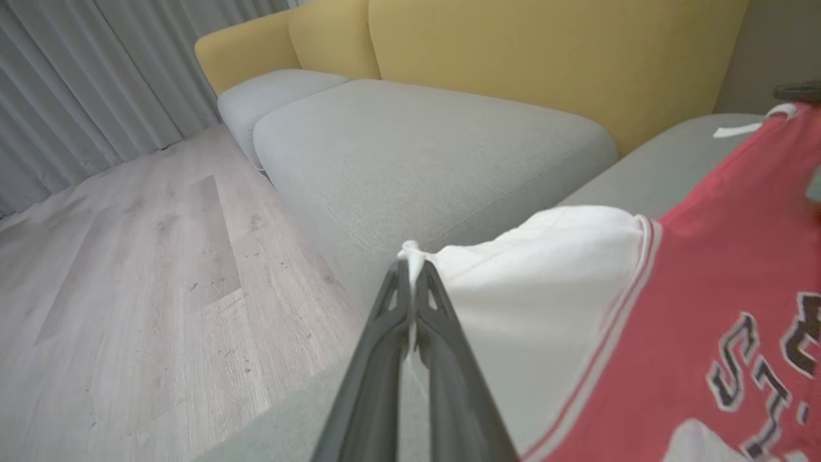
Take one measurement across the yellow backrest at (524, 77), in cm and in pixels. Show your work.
Actual size ≈ 111.1 cm
Opposite edges: (381, 77), (723, 77)
Size in pixels = 723 - 381 = 342 px
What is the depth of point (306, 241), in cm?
111.0
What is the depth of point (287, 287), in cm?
95.1
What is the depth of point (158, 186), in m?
1.944
